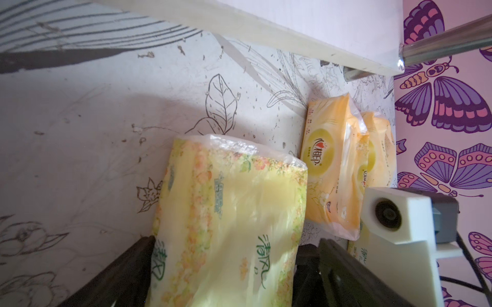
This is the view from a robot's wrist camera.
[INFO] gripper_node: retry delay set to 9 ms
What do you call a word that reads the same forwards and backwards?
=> It is called a palindrome.
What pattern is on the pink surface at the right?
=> It is decorated with purple butterflies.
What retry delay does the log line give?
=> 9 ms
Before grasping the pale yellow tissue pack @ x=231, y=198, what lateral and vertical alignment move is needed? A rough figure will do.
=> 0cm left and 3cm up
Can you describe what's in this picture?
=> A close-up view shows a soft yellow pack by dark gripper fingers on a light surface with botanical line drawings, with orange and yellow packs, a white device and a butterfly-patterned surface to the right.
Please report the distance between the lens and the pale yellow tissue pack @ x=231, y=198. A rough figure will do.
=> 9cm
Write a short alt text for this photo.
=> A pale yellow plastic-wrapped pack sits at a dark gripper on a light surface, with orange packs nearby.
